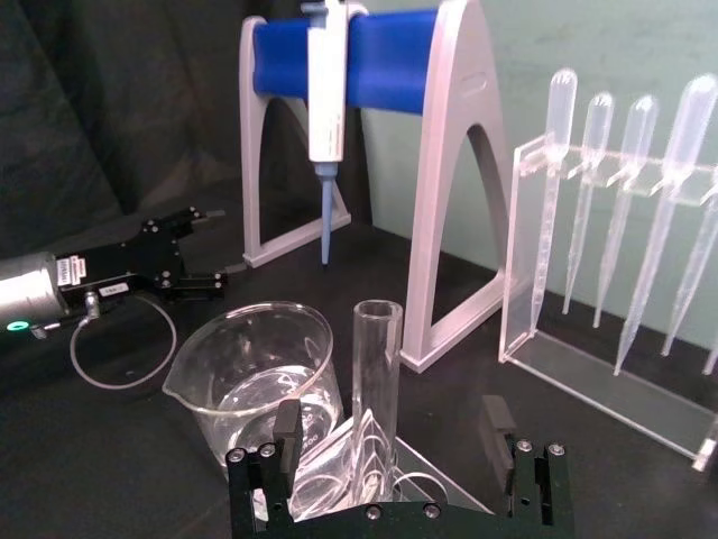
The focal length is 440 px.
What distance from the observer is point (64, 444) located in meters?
0.367

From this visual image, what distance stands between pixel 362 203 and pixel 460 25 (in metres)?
0.737

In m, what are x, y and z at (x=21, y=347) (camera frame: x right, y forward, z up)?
(-0.371, 0.483, -0.085)

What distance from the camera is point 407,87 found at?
1.059 ft

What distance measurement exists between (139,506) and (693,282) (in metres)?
0.395

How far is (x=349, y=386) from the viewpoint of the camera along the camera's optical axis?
400 millimetres

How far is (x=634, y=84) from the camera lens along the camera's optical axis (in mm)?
572

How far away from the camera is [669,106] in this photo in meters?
0.557

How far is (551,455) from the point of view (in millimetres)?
133

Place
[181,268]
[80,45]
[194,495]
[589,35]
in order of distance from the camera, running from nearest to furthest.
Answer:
[194,495], [181,268], [589,35], [80,45]

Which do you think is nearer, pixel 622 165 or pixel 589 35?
pixel 622 165

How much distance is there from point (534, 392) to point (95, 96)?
2.408ft

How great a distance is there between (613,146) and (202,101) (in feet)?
2.191

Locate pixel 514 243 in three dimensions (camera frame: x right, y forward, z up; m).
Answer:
(0.114, 0.322, 0.020)

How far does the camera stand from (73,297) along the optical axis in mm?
361

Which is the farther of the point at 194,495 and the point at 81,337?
the point at 81,337

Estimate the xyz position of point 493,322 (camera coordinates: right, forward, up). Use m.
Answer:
(0.132, 0.432, -0.051)

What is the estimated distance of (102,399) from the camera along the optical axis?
40.4cm

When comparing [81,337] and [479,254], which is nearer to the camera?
[81,337]

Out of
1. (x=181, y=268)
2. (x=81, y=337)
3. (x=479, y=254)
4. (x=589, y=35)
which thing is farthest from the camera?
(x=479, y=254)

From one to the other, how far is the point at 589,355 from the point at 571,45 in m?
0.453

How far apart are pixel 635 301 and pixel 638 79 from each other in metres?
0.423

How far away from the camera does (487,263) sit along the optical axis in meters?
0.913
